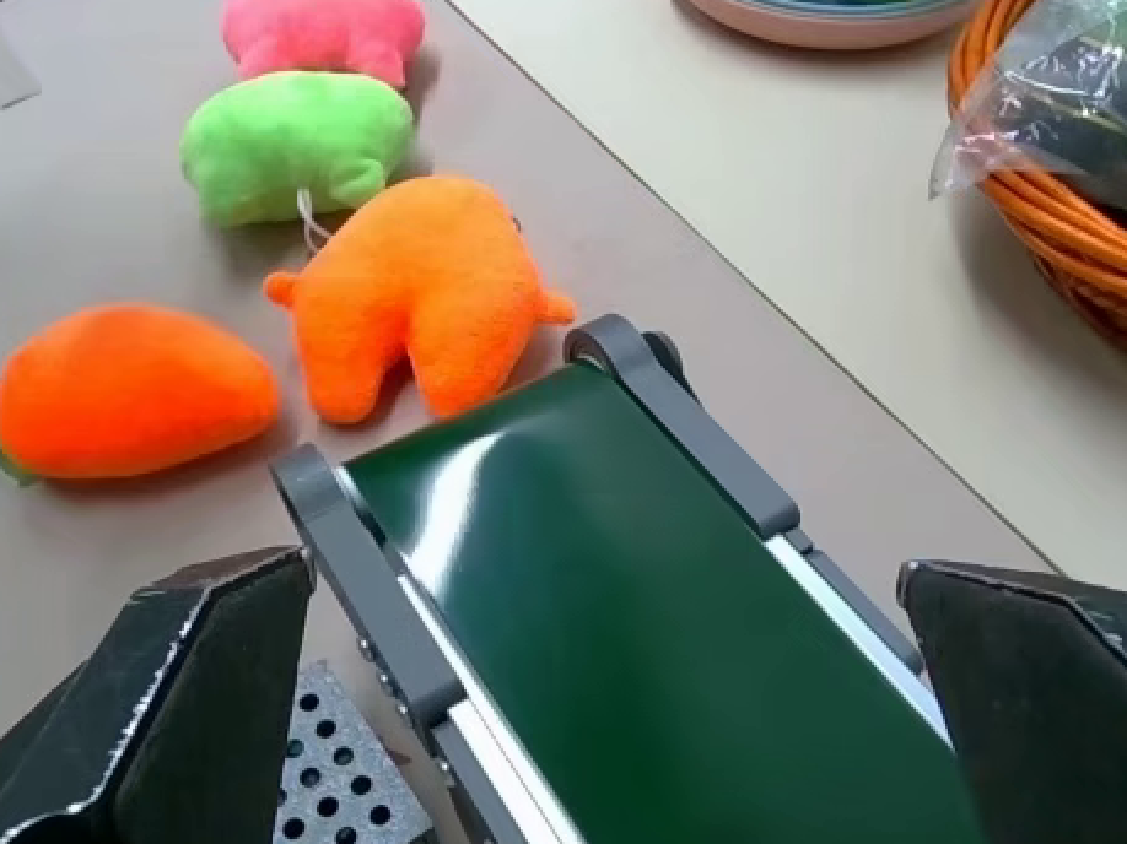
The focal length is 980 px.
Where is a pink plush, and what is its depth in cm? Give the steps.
Location: (325, 18)
Opposite edges: (221, 16), (422, 31)
Span in pixels = √((422 - 221)² + (31 - 16)²) = 202 px
Physical span ≈ 9.6 cm
Distance from the camera = focal length · physical span / span in pixels = 980 · 9.6 / 202 = 46.6 cm
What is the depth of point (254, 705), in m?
0.083
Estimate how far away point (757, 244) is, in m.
0.415
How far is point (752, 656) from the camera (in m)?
0.229
